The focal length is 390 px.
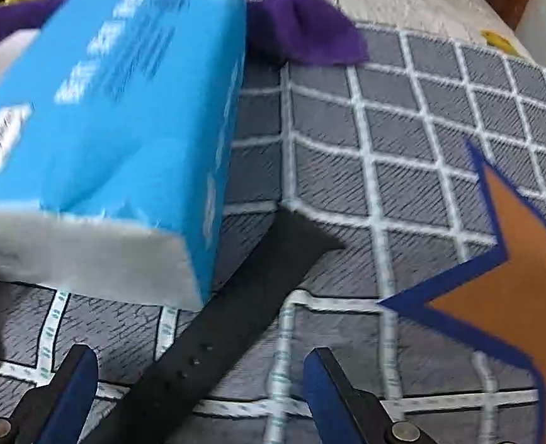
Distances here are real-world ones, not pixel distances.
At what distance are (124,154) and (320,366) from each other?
0.257 ft

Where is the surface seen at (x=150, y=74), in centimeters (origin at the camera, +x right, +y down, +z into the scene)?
(-3.7, -4.8, 11.2)

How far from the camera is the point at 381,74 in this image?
0.22 metres

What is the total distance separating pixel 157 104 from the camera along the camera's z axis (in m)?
0.10

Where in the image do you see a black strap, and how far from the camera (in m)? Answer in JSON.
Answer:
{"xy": [193, 367], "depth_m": 0.121}

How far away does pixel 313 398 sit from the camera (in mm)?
102

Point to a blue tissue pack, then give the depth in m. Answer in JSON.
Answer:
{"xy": [104, 128], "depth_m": 0.098}

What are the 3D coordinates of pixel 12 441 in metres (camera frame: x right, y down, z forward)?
(-0.052, 0.045, 0.057)

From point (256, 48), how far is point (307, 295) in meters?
0.14

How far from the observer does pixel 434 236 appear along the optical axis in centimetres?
16.5

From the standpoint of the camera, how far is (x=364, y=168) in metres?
0.18

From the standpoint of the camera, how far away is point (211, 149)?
120 mm

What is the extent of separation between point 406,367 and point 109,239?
108 mm

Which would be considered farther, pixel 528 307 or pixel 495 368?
pixel 528 307

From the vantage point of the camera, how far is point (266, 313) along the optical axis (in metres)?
0.13

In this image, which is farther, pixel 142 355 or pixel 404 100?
pixel 404 100

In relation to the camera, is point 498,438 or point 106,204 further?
point 498,438

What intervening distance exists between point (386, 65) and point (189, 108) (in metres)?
0.17

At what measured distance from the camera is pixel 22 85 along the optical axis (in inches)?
4.24
